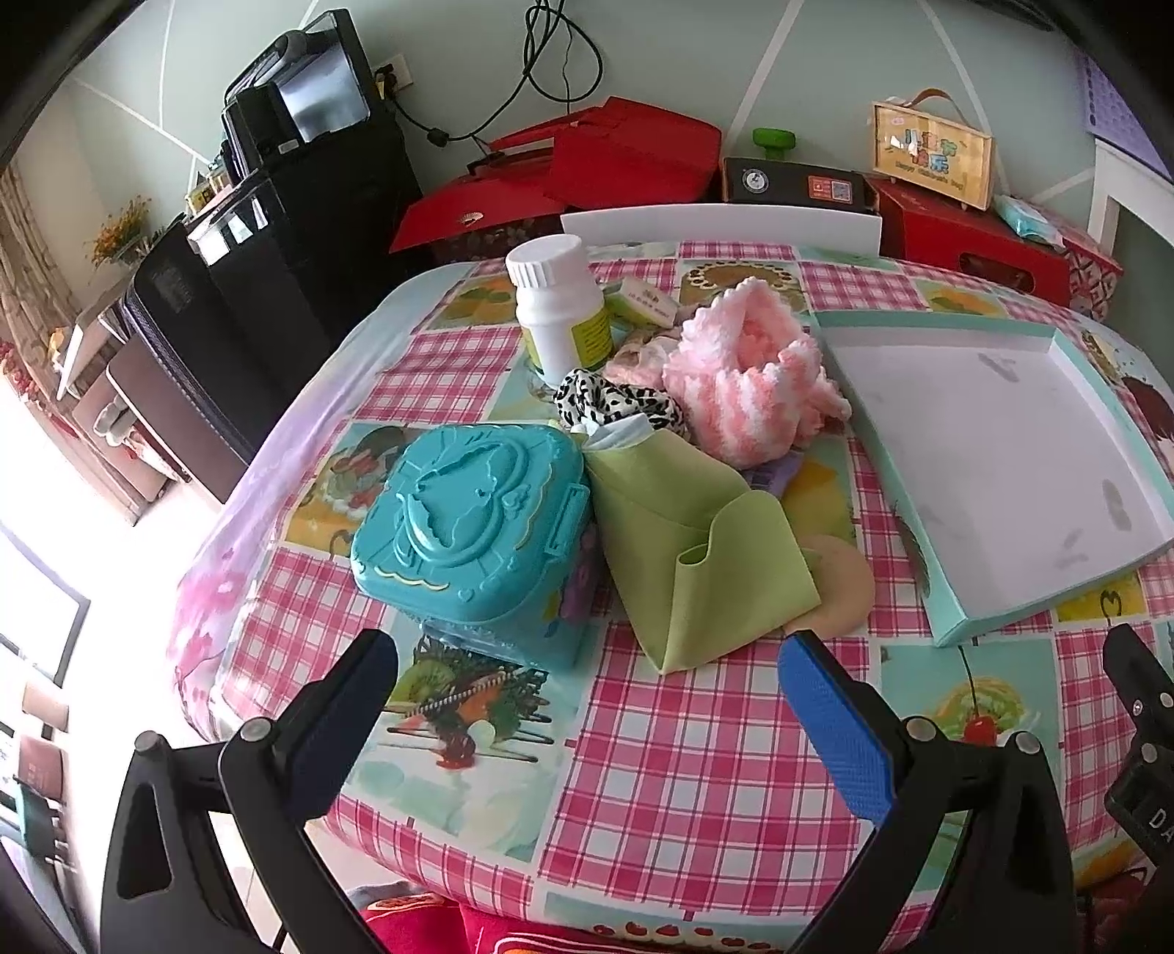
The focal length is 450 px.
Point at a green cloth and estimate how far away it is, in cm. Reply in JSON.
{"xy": [703, 555], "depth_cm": 16.0}
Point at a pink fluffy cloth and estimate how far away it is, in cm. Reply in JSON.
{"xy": [748, 379], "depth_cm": 17.7}
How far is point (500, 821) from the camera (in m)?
0.152
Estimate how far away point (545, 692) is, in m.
0.191
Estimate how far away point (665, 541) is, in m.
0.162
